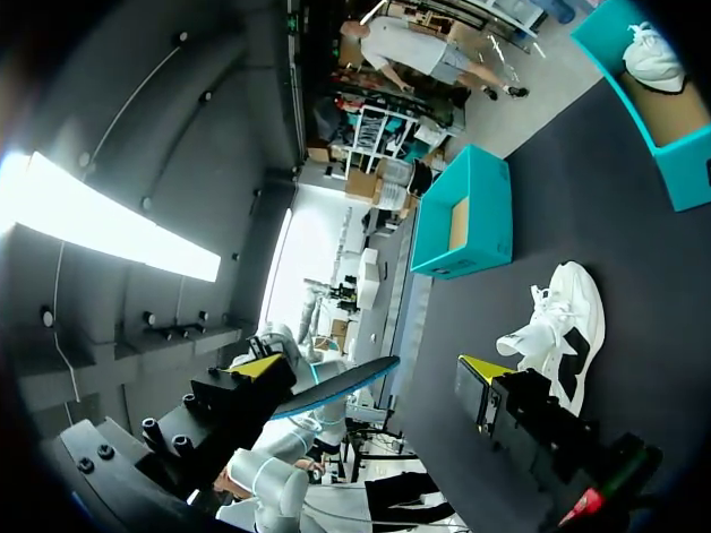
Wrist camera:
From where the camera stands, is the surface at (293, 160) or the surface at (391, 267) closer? the surface at (391, 267)
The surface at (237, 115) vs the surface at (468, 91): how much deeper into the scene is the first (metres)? 0.43 m
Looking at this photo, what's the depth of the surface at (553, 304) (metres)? 0.26 m
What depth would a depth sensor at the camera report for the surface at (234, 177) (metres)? 3.64 m
